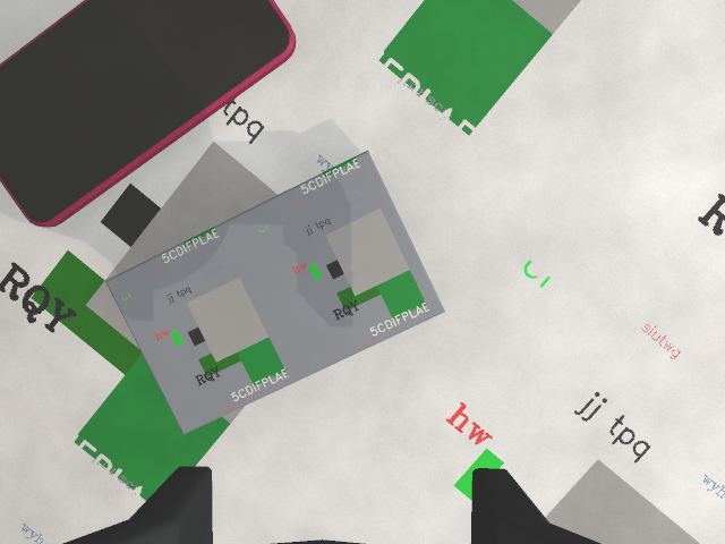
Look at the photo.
Determine whether the box @ (x=275, y=294) is positioned at a distance of less than 10 centimeters from the camera.
No.
Give the depth of the phone @ (x=113, y=93) relative to the camera.
Approx. 26.0 centimeters.
Estimate the distance between the camera and the surface at (x=369, y=490).
Approx. 27.9 centimeters.
Tell me the distance between the camera and the surface at (x=596, y=90).
Approx. 26.2 centimeters.
